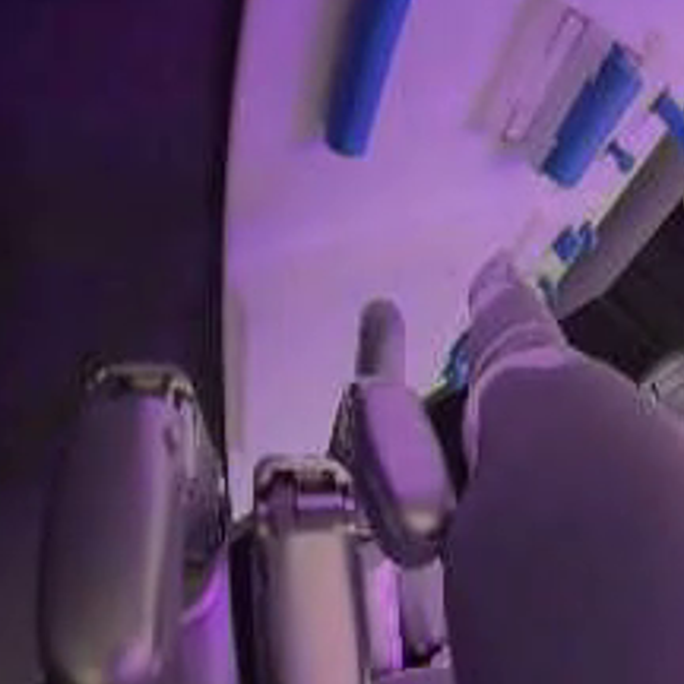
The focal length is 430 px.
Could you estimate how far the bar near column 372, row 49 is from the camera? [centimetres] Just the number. 10.5
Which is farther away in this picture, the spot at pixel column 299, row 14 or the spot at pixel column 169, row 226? spot at pixel column 169, row 226
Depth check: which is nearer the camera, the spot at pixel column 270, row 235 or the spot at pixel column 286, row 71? spot at pixel column 286, row 71
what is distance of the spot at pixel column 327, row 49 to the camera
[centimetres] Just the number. 11.6
